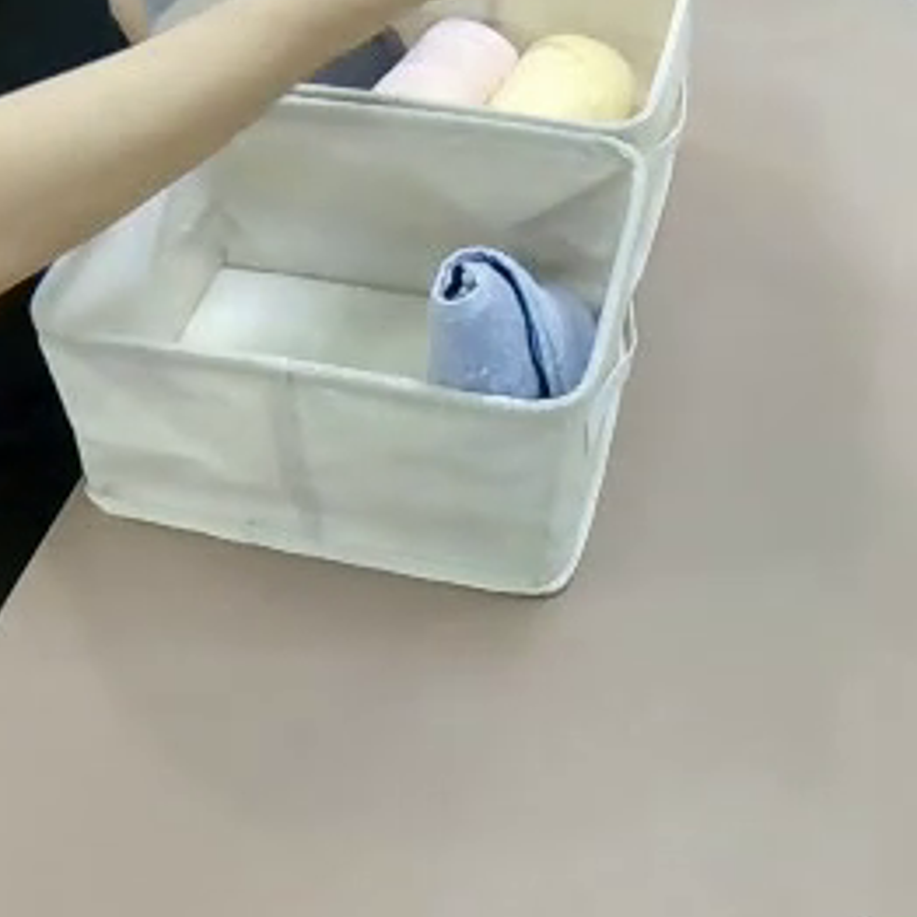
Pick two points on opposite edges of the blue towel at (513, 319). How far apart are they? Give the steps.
Physical size ≈ 5.9 cm
Edges: (504, 393), (520, 264)
Apparent size = sqrt((520 - 504)^2 + (393 - 264)^2) = 130 px
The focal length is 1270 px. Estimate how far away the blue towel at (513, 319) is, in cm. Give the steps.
Depth = focal length * physical size / apparent size = 1270 * 5.9 / 130 = 57.6 cm
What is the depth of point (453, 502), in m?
0.61
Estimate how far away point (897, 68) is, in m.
0.93
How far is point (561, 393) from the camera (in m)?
0.59
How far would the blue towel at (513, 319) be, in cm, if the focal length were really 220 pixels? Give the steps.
Depth = focal length * physical size / apparent size = 220 * 5.9 / 130 = 10.0 cm
